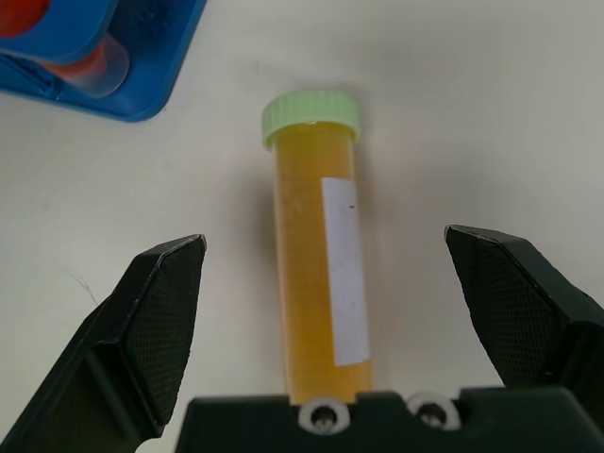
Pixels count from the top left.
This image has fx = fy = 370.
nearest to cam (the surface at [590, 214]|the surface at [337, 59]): The surface at [590, 214]
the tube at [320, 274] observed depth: 11.7cm
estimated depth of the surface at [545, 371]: 6.6cm
